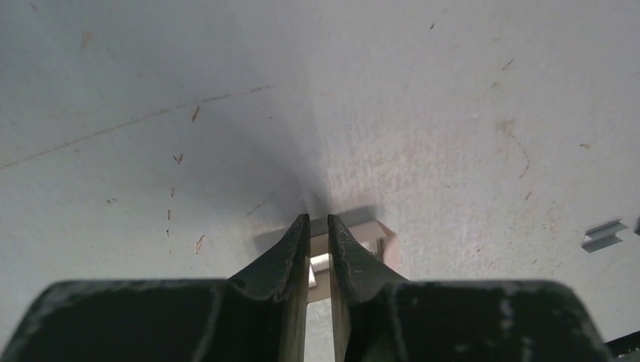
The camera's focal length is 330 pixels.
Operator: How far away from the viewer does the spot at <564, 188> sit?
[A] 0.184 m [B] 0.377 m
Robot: [A]
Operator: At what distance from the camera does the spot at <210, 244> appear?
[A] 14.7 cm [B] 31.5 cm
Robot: [A]
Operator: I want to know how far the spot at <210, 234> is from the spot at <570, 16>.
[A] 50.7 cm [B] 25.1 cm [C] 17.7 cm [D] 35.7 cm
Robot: [C]
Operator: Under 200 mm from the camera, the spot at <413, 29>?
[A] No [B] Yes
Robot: [B]
